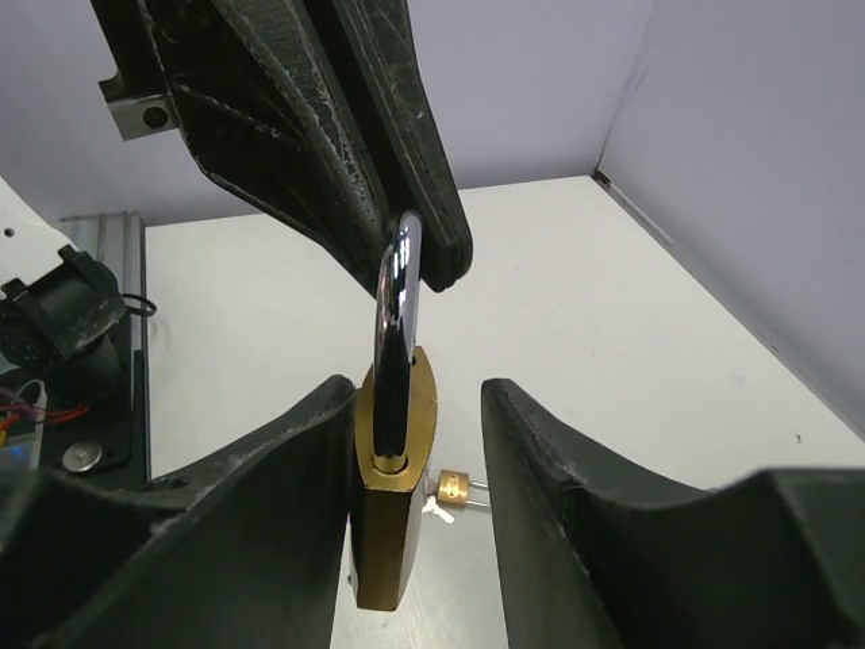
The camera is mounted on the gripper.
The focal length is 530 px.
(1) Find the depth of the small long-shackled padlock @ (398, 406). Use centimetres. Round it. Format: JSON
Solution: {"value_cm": 10}
